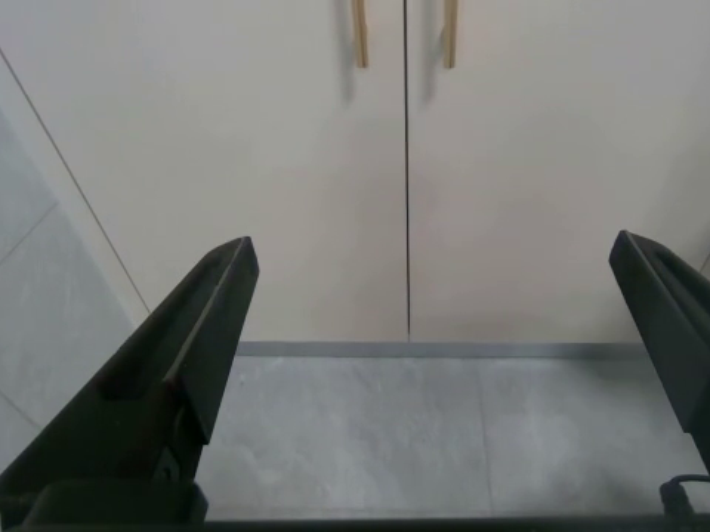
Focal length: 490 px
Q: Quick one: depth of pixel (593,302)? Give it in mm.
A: Roughly 684 millimeters from the viewpoint.
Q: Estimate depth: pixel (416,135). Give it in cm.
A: Its depth is about 52.8 centimeters.
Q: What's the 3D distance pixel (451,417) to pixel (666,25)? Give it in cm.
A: 61.5 centimeters
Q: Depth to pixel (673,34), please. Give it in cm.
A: The camera is 42.4 centimeters from pixel (673,34).
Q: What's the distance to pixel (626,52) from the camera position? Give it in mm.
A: 440 millimeters from the camera.
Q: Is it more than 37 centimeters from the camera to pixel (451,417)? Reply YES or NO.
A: YES
